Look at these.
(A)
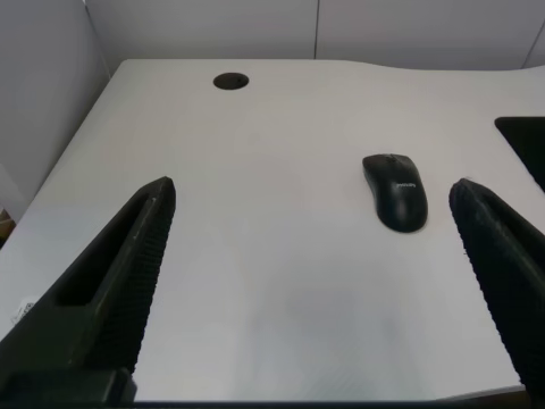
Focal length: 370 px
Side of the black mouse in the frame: right.
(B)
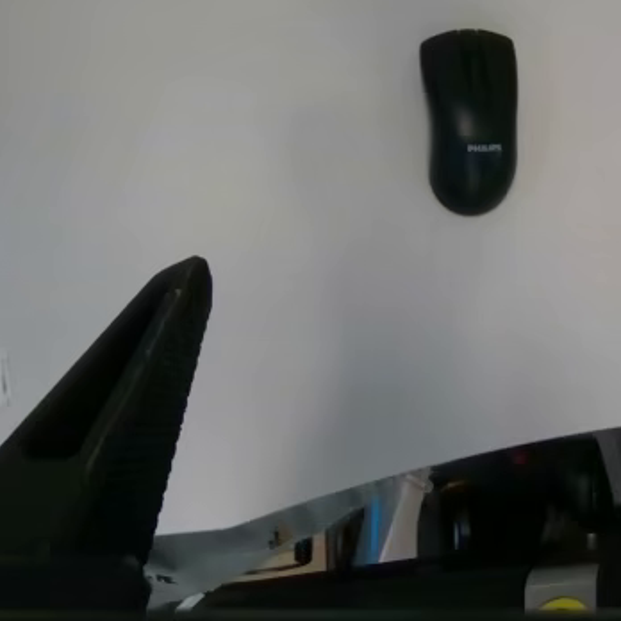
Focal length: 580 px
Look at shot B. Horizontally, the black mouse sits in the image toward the right.
